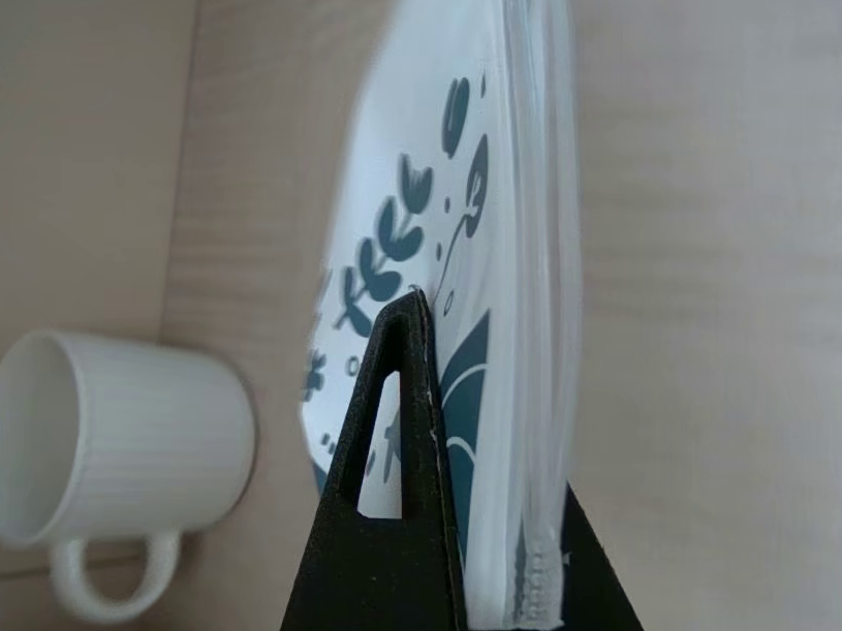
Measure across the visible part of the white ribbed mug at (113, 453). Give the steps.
Real span ~ 12.0 cm
Edge pixels: (86, 618), (132, 342)
Apparent span = sqrt((132 - 86)**2 + (618 - 342)**2) = 280 px
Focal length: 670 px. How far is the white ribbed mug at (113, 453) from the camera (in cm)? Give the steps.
Distance = focal length * real span / apparent span = 670 * 12.0 / 280 = 28.7 cm
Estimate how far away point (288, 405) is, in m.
0.333
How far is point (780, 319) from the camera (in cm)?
21.0
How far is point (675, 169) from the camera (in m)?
0.236
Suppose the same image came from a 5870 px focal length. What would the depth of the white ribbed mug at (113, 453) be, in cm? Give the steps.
Distance = focal length * real span / apparent span = 5870 * 12.0 / 280 = 251.6 cm
